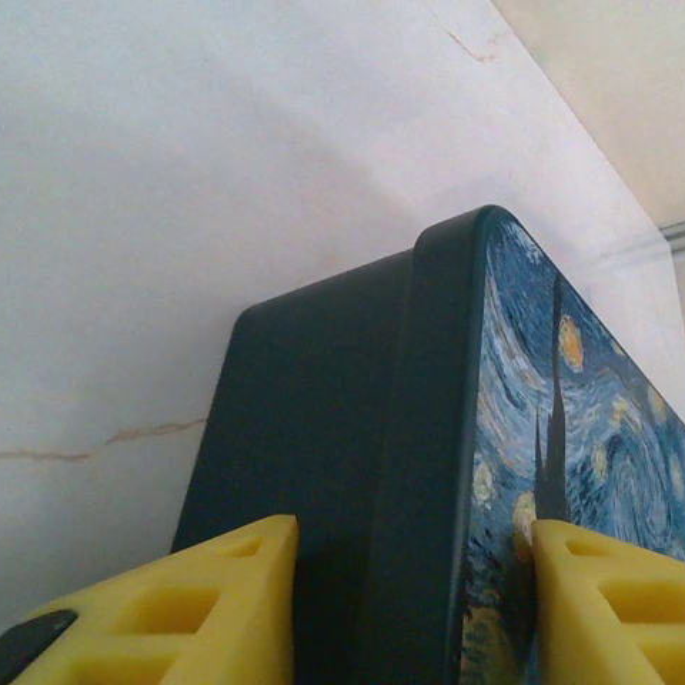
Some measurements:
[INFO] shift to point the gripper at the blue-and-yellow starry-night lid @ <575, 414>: 3.3cm to the right and 0.7cm up.
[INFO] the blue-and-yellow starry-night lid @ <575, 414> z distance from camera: 11.6cm.
